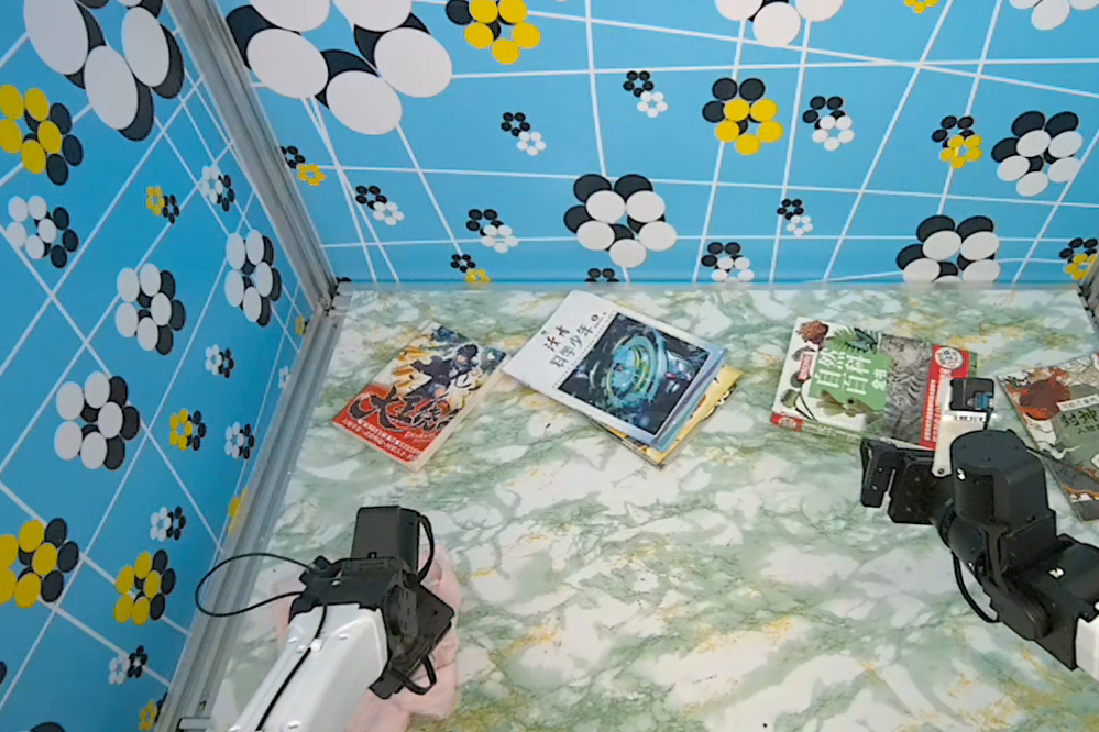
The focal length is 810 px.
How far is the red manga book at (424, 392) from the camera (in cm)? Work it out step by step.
Actual size ~ 20.2 cm
Edges: (376, 449), (471, 336)
Apparent size = sqrt((471 - 376)**2 + (449 - 336)**2) = 148 px
Depth = focal length * actual size / apparent size = 810 * 20.2 / 148 = 110.6 cm
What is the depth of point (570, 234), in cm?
119.3
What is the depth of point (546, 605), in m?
0.918
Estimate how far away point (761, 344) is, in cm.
116.0
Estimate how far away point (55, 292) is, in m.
0.731
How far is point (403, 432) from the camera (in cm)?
104.4
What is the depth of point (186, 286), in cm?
91.9
